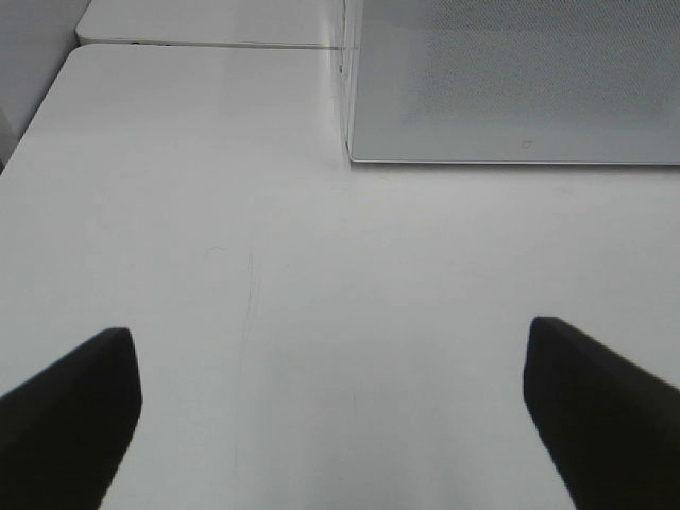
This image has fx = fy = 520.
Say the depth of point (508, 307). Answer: 433 millimeters
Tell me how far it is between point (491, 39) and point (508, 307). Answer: 220 millimeters
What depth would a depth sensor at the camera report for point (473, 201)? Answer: 512 millimeters
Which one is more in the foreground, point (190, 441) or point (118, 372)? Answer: point (118, 372)
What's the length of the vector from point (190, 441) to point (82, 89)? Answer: 441 millimeters
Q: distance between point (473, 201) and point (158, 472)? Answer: 353 millimeters
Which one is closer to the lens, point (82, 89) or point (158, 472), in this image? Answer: point (158, 472)
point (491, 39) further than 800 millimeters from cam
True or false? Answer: false
